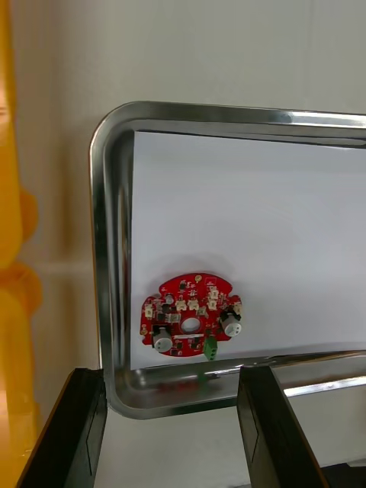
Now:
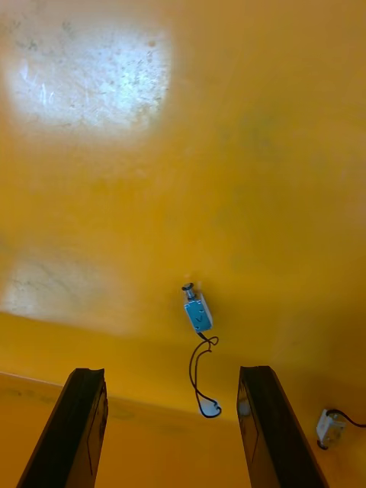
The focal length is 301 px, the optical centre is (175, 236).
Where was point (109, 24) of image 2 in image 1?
out of view
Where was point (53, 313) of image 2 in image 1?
out of view
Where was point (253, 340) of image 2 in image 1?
out of view
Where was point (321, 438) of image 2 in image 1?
out of view
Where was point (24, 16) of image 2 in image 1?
out of view
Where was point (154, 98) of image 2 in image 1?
out of view
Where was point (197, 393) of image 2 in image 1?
out of view
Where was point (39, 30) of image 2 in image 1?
out of view
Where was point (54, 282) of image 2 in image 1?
out of view
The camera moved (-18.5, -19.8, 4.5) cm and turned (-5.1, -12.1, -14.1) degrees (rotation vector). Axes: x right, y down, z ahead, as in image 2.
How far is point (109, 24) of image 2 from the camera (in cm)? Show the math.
Match in image 1: out of view, so can't triangulate
Estimated depth ≈ 13.3 cm
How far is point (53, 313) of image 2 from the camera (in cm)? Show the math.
Match in image 1: out of view, so can't triangulate
Estimated depth ≈ 18.5 cm
